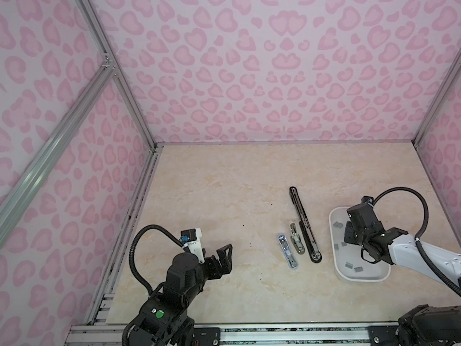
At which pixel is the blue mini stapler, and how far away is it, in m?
(286, 250), 0.901 m
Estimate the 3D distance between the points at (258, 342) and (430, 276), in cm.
49.2
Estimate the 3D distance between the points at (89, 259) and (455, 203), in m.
1.277
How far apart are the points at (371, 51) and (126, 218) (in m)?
1.079
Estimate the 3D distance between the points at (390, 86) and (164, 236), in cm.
93.8
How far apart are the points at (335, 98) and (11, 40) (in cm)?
96.0
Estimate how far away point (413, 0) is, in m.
0.835
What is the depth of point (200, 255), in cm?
71.4
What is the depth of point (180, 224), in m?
0.992
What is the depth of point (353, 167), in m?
1.149
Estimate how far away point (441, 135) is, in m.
1.105
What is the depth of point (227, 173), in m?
1.134
